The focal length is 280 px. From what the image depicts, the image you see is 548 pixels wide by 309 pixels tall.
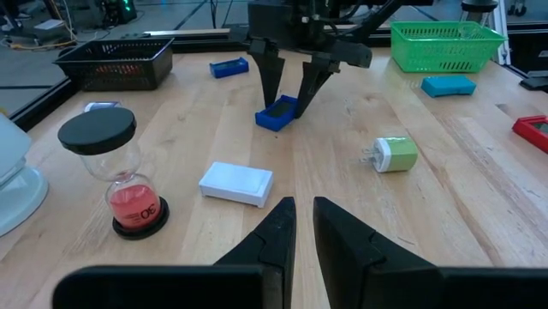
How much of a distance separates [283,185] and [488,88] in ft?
1.20

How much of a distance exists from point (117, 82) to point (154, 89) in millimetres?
55

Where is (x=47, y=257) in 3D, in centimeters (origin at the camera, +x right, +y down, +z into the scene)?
(-17.9, 7.8, 21.5)

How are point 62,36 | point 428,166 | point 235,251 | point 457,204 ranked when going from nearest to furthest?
point 235,251 → point 457,204 → point 428,166 → point 62,36

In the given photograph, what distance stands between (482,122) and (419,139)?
9.6 centimetres

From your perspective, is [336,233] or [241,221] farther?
[241,221]

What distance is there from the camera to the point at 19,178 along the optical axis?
27.0 centimetres

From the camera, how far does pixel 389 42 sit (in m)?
0.56

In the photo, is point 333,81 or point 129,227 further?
point 333,81

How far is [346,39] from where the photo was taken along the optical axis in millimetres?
564

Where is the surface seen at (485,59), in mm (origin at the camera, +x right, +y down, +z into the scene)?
(333, -156, 438)

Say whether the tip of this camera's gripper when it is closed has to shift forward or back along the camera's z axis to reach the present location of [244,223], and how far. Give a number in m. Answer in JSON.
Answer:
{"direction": "forward", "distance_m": 0.125}

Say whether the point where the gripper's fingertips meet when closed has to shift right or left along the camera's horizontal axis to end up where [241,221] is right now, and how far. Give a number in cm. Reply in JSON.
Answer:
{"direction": "left", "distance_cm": 4.0}

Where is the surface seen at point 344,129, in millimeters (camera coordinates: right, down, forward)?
(84, -35, 340)

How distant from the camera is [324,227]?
8.6cm

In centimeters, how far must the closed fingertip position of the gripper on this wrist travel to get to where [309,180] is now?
16.4

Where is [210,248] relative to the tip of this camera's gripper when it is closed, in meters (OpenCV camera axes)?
(-0.062, 0.052, 0.107)

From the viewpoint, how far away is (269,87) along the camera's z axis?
1.199ft

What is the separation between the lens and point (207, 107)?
39.2cm

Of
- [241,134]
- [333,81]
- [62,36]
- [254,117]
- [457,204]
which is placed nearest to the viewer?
[457,204]

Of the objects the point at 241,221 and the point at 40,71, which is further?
the point at 40,71

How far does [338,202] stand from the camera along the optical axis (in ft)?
0.82

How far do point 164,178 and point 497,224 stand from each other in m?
0.30

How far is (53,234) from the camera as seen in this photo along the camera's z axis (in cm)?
23.2

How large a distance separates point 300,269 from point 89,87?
44.1 cm

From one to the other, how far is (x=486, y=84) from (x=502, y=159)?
195mm

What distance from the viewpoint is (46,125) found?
0.37 meters
